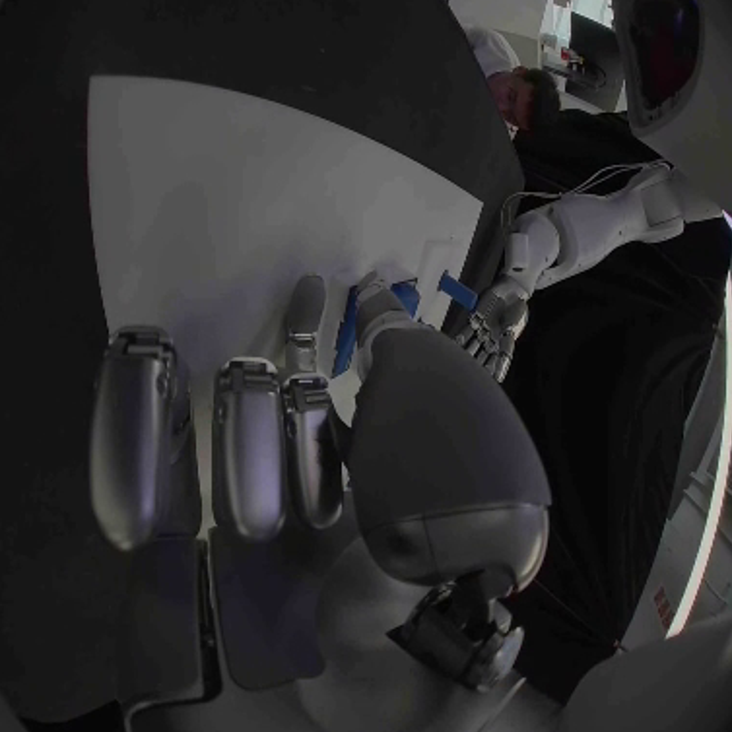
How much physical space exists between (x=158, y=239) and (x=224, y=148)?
36 millimetres

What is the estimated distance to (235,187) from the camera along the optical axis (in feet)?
0.273

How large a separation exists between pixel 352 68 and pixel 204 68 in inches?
2.94

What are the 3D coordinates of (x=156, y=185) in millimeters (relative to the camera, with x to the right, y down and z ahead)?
(-68, -47, 59)

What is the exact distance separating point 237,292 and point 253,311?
0.54 inches

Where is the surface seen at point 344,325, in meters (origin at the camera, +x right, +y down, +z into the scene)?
(-0.013, -0.021, 0.162)

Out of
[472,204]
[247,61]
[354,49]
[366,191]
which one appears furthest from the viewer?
[472,204]

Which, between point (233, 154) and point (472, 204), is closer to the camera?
point (233, 154)

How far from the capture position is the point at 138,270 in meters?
0.067

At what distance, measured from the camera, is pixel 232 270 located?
0.099 m

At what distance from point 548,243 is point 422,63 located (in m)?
0.416

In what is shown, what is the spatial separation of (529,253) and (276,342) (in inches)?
18.38

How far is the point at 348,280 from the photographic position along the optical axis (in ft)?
0.499

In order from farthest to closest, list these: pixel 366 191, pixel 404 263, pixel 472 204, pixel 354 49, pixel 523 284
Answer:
pixel 523 284
pixel 472 204
pixel 404 263
pixel 366 191
pixel 354 49

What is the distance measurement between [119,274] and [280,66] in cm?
8.8

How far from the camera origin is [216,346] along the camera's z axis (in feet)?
0.358

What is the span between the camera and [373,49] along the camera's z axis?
9.7 cm

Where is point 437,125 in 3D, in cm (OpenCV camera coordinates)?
(6.1, -15.2, 17.0)

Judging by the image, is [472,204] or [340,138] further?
[472,204]

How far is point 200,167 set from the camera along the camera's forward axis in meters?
0.069

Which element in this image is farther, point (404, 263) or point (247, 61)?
point (404, 263)

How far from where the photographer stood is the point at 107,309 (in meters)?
0.062

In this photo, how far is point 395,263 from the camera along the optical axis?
20.4 cm
